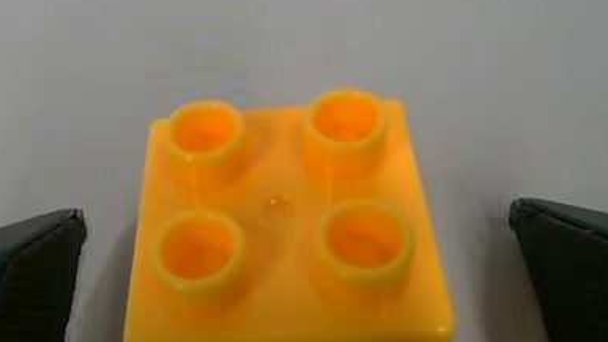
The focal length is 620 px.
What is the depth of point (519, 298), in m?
0.10
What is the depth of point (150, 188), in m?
0.08
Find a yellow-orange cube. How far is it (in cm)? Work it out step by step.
Pixel: (285, 336)
Edges: (130, 286), (443, 270)
Span in the image = √((443 − 130)² + (286 − 270)²) = 313 px
True span ≈ 3.4 cm
Distance = focal length × true span / span in the image = 620 × 3.4 / 313 = 6.7 cm
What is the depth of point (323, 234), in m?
0.06
